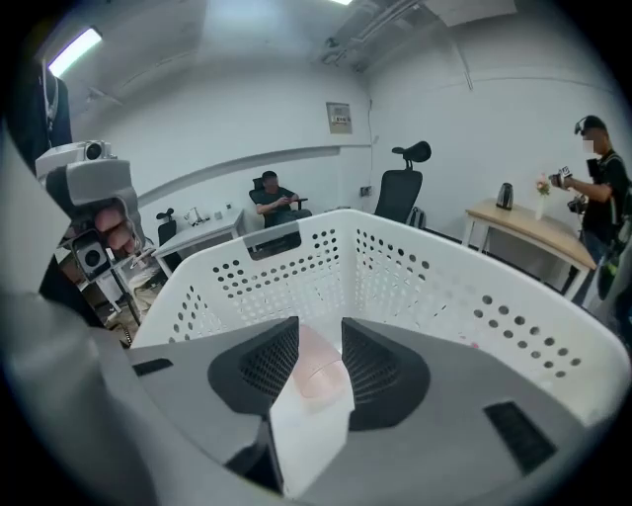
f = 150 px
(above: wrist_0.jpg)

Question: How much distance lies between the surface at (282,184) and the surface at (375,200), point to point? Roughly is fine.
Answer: 1.9 m

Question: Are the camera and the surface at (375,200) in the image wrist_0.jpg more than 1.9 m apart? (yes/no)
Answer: yes

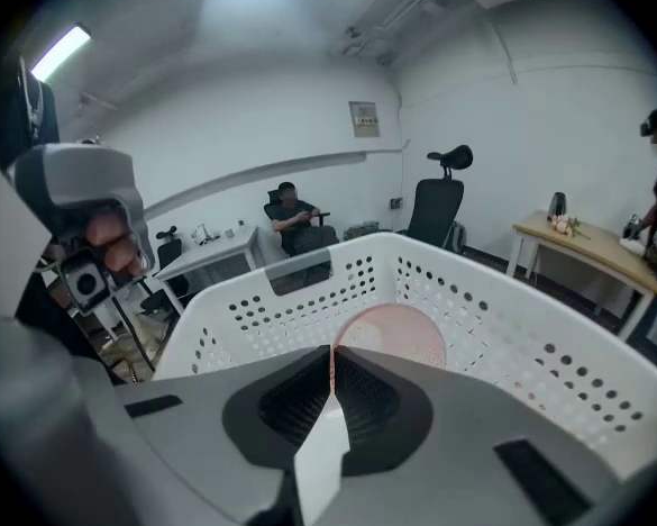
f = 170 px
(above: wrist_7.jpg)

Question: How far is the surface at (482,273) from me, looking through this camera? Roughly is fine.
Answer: 0.1 m

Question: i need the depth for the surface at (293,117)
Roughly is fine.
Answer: 1.8 m

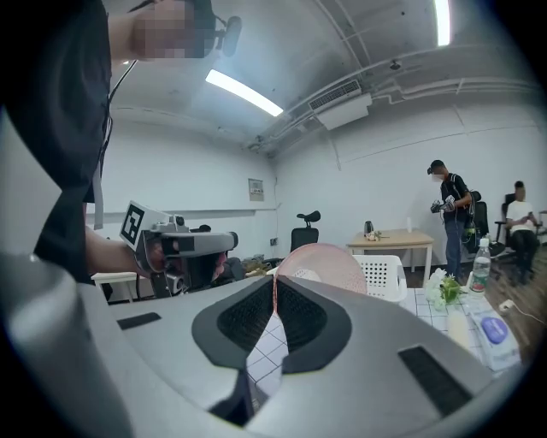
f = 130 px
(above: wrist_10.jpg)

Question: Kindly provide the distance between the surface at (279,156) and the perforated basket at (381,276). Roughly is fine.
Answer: 3.6 m

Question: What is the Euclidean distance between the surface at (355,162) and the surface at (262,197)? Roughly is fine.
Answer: 2.2 m

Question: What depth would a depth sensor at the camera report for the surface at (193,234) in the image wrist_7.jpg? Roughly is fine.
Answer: 1.7 m

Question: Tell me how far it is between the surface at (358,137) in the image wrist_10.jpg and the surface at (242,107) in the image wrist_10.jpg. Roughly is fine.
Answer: 2.3 m

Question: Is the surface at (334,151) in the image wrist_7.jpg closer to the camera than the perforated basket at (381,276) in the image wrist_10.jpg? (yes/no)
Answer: no

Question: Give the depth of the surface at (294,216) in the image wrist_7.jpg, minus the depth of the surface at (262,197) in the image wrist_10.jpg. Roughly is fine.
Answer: -1.3 m

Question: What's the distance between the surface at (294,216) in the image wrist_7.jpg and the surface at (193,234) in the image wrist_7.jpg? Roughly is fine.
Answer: 1.3 m

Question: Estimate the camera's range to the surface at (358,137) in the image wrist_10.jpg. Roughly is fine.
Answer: 2.0 m

